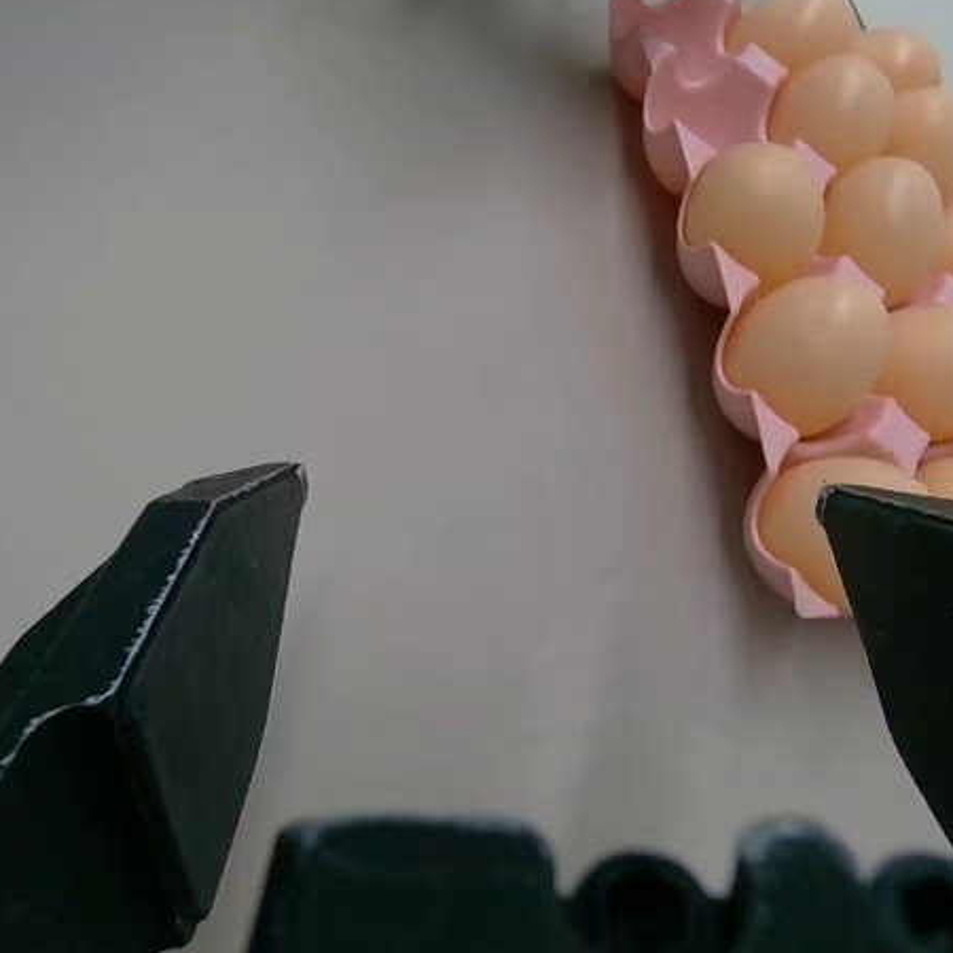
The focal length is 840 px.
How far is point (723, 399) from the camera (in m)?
0.229
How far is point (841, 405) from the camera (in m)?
0.216
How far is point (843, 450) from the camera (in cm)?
22.1
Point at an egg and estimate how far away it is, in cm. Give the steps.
Position in the image: (805, 348)
Endpoints: (766, 403), (858, 281)
Span in pixels = √((858 − 766)² + (403 − 281)²) = 153 px
Physical span ≈ 4.0 cm
Distance from the camera = focal length × physical span / span in pixels = 840 × 4.0 / 153 = 22.0 cm
